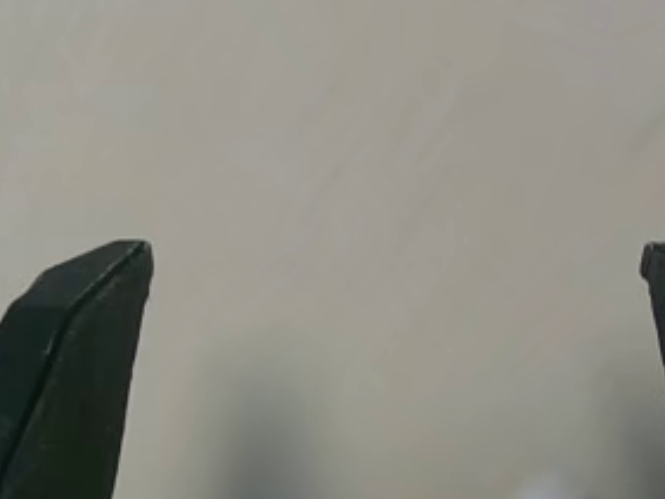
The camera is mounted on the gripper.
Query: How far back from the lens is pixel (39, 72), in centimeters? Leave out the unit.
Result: 17.8
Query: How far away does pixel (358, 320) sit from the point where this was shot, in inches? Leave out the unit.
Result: 6.8
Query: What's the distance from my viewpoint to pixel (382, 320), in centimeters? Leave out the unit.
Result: 17.3
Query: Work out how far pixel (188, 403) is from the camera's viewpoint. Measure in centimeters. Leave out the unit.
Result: 16.6
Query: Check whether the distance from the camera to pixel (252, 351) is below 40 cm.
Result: yes
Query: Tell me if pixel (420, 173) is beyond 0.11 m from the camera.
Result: yes
